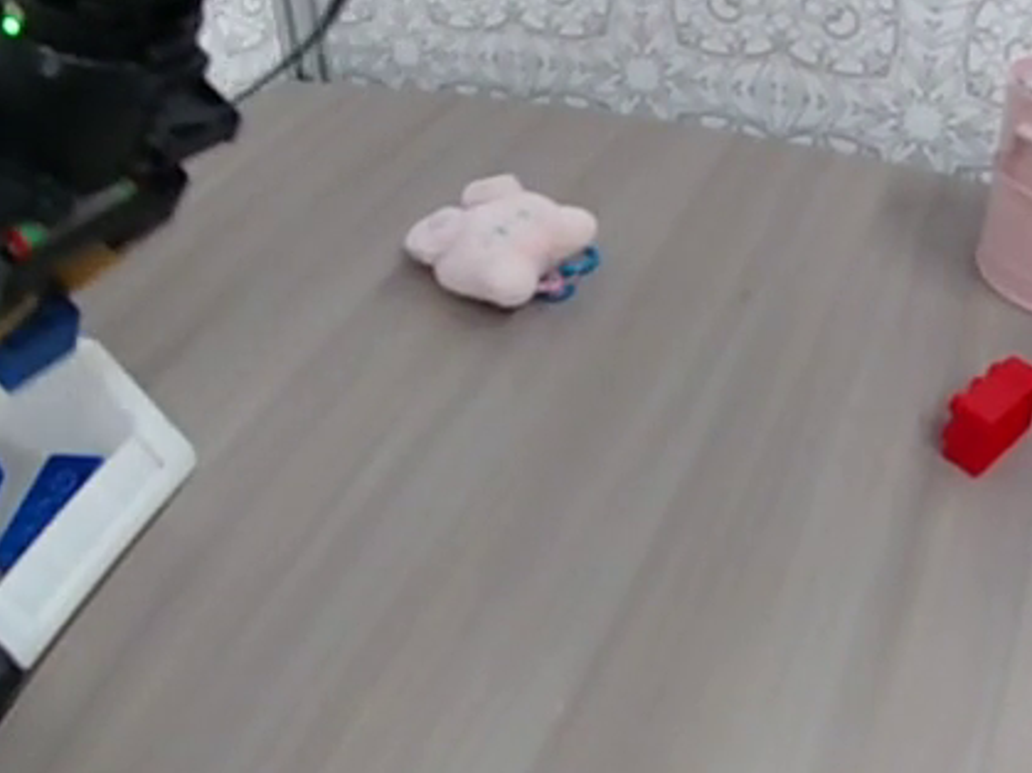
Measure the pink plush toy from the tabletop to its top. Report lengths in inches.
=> I'd say 1.7 in.
